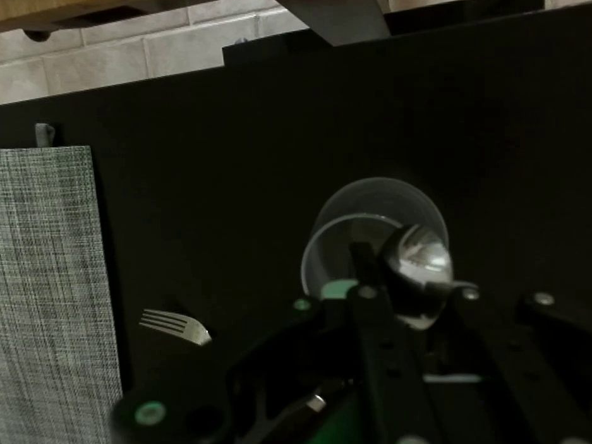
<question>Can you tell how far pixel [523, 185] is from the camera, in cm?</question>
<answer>~31.8 cm</answer>
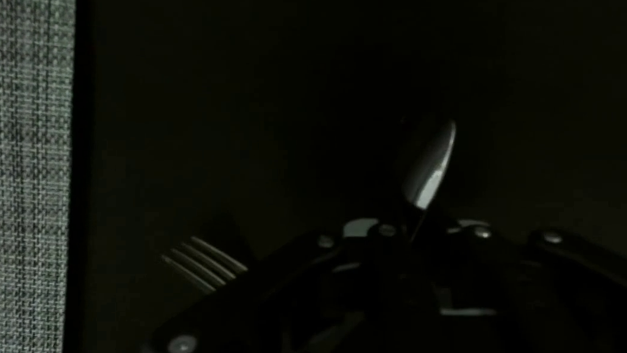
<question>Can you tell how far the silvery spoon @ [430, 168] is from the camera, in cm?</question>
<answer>~15.1 cm</answer>
